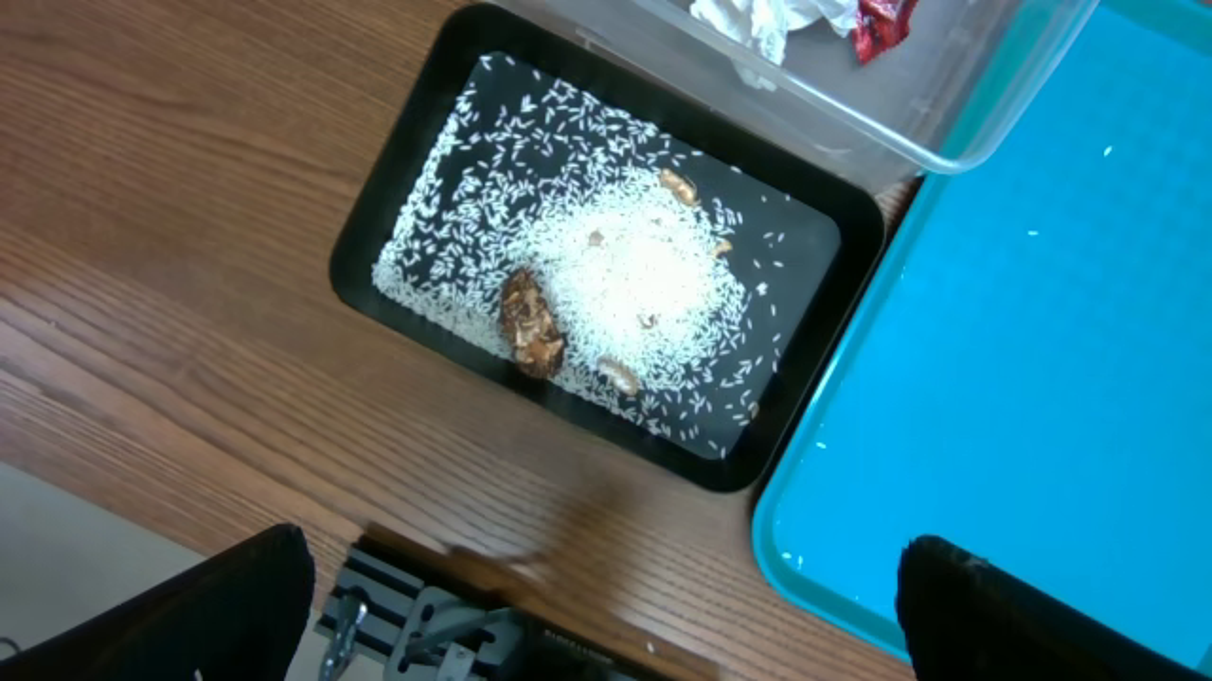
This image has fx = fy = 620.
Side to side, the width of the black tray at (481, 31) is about 20cm.
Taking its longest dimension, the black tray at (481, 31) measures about 28cm.
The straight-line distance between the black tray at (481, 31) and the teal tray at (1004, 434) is 39cm.
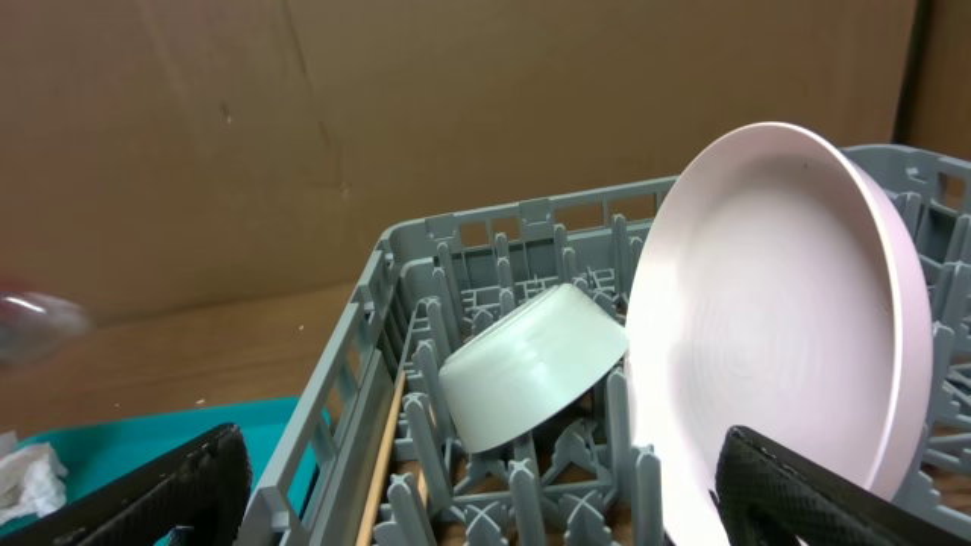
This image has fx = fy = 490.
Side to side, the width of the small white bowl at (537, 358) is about 5cm.
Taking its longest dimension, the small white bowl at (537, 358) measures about 10cm.
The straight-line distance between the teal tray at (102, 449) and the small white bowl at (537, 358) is 40cm.
